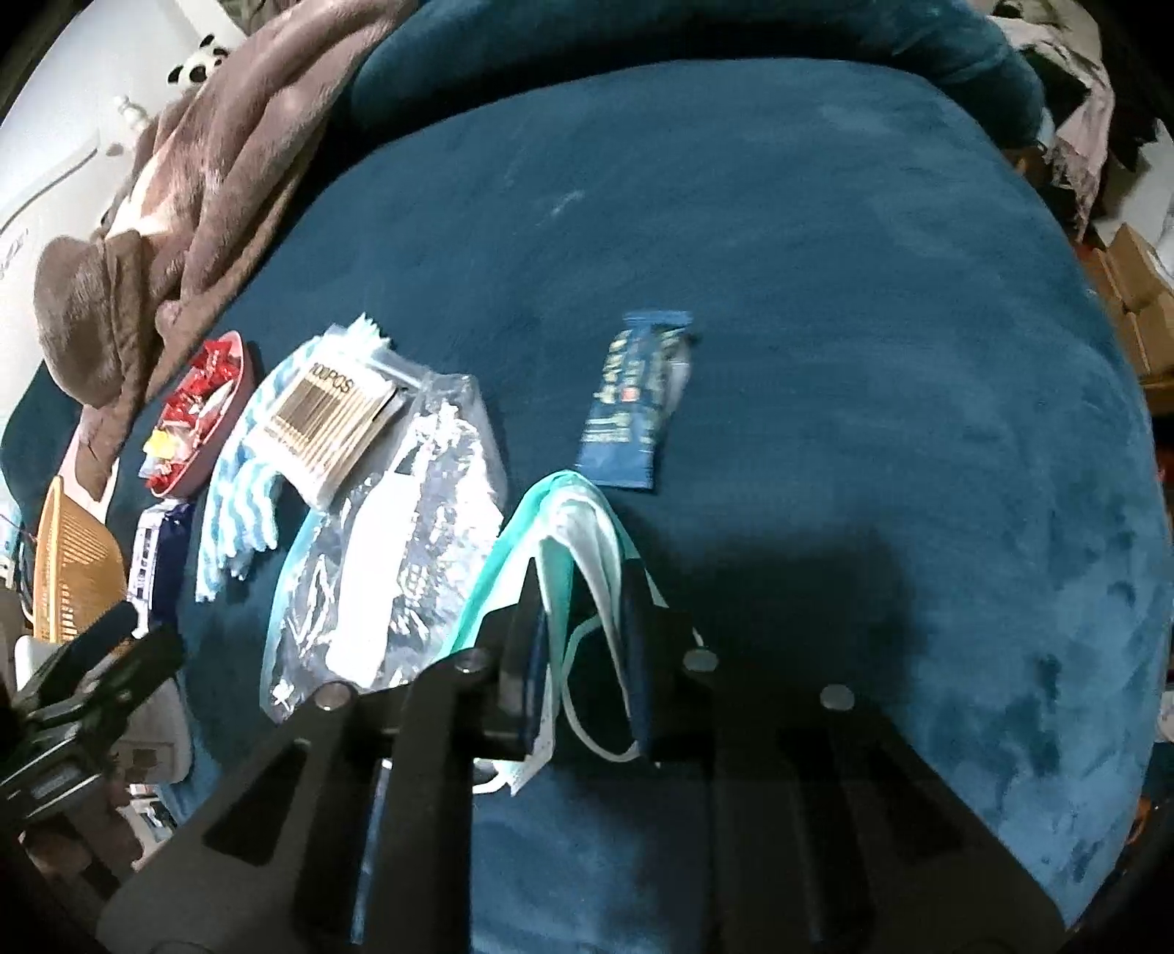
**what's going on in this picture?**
a dark gripper is over a plush blue seat-like surface with a face mask, some packets, a clear plastic bag and a dish of wrapped sweets on it.

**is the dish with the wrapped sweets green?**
no, the dish is pink.

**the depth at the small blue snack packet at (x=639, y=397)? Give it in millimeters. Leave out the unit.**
169

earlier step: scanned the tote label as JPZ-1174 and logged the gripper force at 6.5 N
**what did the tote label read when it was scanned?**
the tote label read JPZ-1174.

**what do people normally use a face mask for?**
covering the nose and mouth

